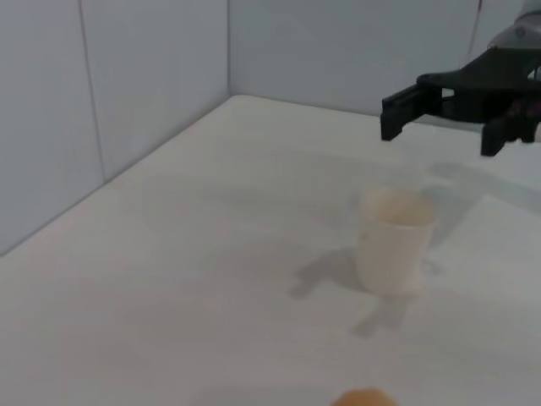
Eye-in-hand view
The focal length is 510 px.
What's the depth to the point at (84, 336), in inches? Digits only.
16.4
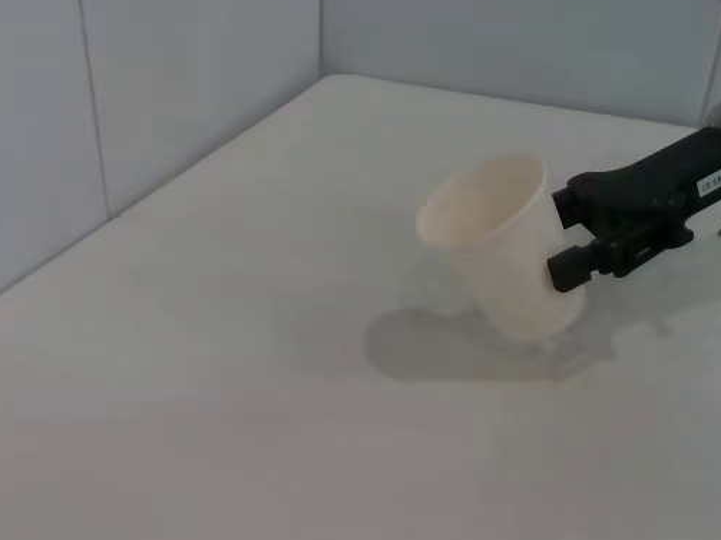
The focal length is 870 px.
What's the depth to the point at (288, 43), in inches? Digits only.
34.4
